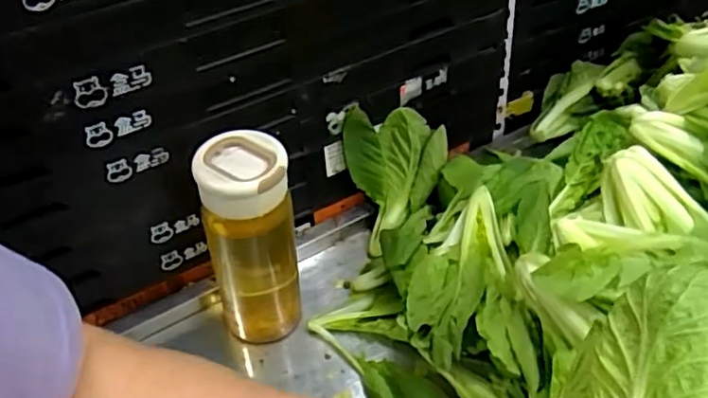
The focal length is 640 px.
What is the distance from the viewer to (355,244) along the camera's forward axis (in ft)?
2.260

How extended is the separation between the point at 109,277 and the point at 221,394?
0.291 metres

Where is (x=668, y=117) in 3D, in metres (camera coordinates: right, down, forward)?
(0.261, -0.068, 0.529)

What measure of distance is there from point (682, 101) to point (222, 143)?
0.375 m

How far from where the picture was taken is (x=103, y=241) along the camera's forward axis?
1.813 ft

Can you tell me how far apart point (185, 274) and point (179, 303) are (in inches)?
1.22

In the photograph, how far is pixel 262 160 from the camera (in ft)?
1.602

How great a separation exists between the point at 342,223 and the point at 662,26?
495 millimetres

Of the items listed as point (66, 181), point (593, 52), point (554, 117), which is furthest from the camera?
point (593, 52)

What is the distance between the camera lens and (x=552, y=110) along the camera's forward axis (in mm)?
786

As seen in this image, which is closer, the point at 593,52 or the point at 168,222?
the point at 168,222

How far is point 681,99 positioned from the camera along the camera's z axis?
0.524 m

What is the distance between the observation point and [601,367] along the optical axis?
0.852 ft

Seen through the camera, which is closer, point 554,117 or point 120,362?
point 120,362

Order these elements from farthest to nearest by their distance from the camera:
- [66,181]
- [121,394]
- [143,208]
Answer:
[143,208] → [66,181] → [121,394]

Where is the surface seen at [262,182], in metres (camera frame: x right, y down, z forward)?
(-0.067, -0.012, 0.469)

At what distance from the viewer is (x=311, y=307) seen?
0.628m

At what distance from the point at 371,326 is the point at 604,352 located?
355 millimetres

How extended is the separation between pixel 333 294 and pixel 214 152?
0.212m

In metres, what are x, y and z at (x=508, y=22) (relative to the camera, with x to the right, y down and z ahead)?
(0.180, -0.205, 0.742)

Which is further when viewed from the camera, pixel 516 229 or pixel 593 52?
pixel 593 52

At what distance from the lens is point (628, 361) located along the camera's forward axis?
24.9 cm

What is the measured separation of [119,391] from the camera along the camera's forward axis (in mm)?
326
